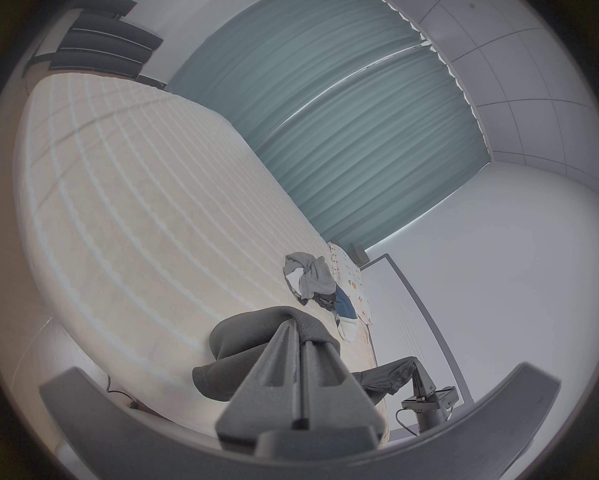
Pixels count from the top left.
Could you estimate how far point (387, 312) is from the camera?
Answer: Close to 103.5 cm.
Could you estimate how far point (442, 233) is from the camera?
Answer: Close to 121.2 cm.
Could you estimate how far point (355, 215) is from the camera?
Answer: Close to 174.3 cm.
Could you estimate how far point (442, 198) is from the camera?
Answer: Close to 151.4 cm.
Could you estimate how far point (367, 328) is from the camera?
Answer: Close to 102.3 cm.
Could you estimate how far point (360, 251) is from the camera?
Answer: Close to 184.5 cm.
